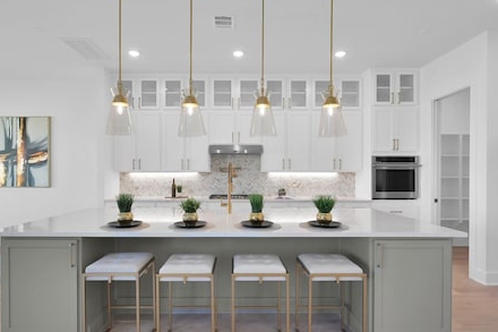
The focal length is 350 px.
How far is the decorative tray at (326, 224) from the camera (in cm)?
252.6
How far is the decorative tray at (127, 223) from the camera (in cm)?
250.9
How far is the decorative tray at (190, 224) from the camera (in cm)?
253.7
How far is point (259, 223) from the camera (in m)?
2.53
